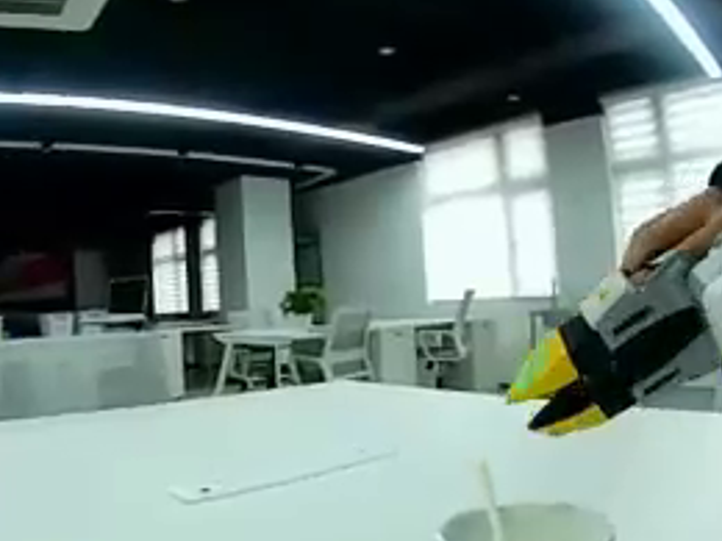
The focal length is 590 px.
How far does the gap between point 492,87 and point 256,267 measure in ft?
10.19

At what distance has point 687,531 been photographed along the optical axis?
1.333 feet

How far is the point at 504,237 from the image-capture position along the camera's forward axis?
561.3 cm

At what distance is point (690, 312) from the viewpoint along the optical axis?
29.8cm

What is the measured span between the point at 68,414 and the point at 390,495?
32.21 inches

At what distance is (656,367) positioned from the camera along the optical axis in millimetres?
312

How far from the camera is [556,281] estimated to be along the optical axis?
523.6cm

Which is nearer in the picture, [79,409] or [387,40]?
[79,409]

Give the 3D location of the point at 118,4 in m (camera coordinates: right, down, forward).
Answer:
(-1.193, -1.450, 2.691)

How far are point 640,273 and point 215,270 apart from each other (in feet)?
19.82

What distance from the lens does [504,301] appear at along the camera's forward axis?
219.86 inches

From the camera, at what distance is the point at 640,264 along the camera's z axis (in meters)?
0.31

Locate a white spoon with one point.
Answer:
[484,506]

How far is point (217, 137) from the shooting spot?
5409 millimetres

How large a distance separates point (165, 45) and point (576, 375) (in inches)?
139.38

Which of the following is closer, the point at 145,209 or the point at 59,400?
the point at 59,400

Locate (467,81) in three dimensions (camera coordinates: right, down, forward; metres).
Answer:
(0.910, -1.486, 4.493)

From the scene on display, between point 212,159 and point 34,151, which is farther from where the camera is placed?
point 212,159
